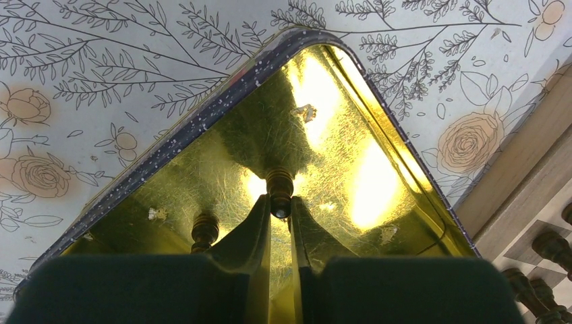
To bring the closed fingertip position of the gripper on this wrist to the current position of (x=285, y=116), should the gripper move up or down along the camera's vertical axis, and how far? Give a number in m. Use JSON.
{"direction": "up", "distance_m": 0.043}

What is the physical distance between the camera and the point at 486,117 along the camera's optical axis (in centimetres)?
16.1

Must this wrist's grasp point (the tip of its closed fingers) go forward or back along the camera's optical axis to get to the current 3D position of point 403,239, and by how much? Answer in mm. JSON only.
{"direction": "forward", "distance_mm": 45}

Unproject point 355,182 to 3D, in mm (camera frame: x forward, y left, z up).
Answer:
(169, -40, -10)

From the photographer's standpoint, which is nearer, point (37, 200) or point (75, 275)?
point (75, 275)

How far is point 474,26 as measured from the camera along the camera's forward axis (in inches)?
5.43

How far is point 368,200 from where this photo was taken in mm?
176

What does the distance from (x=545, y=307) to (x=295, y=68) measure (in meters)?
0.20

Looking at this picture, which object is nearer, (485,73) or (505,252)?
(485,73)

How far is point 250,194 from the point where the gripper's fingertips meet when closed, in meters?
0.03

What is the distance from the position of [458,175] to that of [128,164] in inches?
7.59

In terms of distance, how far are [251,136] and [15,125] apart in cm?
11.4

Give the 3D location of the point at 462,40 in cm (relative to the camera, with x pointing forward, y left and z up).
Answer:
(14.1, -8.6, 6.1)

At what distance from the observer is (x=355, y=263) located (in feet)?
0.11

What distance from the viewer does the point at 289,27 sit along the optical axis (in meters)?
0.13

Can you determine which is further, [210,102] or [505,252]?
[505,252]

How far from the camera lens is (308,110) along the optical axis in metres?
0.14

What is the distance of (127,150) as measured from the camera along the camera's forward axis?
0.15 meters

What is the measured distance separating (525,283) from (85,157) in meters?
0.27

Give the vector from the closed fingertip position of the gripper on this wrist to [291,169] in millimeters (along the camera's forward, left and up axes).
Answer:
(12, -5, 16)

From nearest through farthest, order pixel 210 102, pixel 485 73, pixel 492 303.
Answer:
pixel 492 303
pixel 210 102
pixel 485 73

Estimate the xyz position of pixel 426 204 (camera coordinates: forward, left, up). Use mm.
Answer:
(181, -87, -25)

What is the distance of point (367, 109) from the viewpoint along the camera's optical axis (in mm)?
145

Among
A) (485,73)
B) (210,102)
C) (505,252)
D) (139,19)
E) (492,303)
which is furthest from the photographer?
(505,252)

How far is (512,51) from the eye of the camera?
0.477 feet

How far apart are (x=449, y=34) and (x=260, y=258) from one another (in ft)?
0.45

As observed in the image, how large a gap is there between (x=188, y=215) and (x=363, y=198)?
0.343ft
